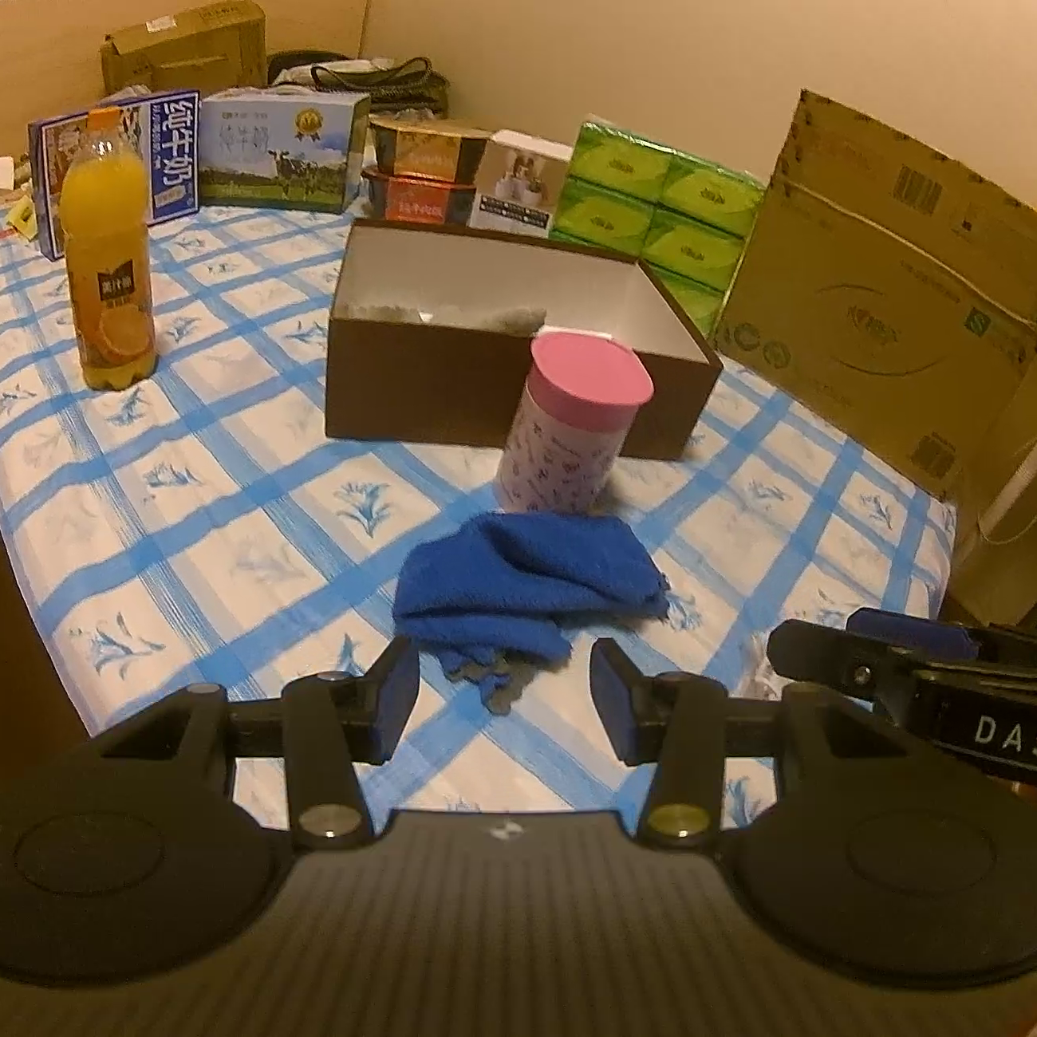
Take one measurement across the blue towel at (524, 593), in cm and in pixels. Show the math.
Real size ≈ 10.9 cm
Edges: (483, 513), (560, 661)
Size in the image = √((560 − 483)² + (661 − 513)²) = 167 px
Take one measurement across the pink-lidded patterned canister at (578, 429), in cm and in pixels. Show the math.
Real size ≈ 8.1 cm
Edges: (516, 412), (623, 441)
Size in the image = √((623 − 516)² + (441 − 412)²) = 111 px
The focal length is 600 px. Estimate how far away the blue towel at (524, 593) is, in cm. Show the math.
Distance from the camera = focal length × real size / size in the image = 600 × 10.9 / 167 = 39.2 cm
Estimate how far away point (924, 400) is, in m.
0.602
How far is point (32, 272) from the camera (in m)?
0.614
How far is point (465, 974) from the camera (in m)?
0.037
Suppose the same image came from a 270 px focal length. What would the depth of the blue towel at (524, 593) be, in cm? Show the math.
Distance from the camera = focal length × real size / size in the image = 270 × 10.9 / 167 = 17.6 cm
